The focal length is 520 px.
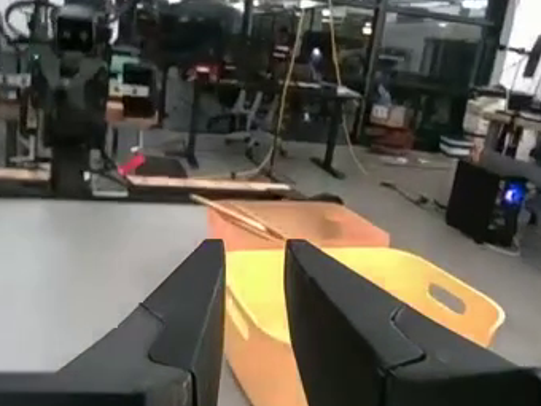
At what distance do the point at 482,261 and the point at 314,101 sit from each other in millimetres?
2263

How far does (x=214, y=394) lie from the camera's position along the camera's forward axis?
77 mm

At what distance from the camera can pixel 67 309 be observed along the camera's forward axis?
0.461 meters

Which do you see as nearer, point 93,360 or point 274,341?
point 93,360

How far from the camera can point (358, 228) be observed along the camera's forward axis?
2.122 ft

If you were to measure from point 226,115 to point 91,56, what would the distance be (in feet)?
13.747

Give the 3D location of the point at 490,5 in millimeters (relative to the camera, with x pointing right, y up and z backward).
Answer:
(2132, 1929, -5195)

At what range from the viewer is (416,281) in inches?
19.83

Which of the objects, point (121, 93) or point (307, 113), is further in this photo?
point (307, 113)

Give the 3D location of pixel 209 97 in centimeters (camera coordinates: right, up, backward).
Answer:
(-56.6, 95.6, -465.5)

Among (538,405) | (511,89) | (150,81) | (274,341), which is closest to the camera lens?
(538,405)

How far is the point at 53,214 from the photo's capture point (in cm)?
68.3

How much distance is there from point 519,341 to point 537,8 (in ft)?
10.660

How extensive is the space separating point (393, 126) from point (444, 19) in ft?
3.697

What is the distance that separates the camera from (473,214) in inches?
147.19

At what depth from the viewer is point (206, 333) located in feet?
0.225

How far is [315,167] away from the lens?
4888 mm

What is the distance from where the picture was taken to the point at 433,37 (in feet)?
16.999

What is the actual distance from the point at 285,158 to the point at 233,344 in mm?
4646

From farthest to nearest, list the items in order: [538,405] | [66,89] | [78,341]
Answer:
1. [66,89]
2. [78,341]
3. [538,405]

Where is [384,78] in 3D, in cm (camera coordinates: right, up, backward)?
(110.1, 122.6, -519.3)

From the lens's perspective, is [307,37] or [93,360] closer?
[93,360]

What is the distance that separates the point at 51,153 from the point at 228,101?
4.063 metres
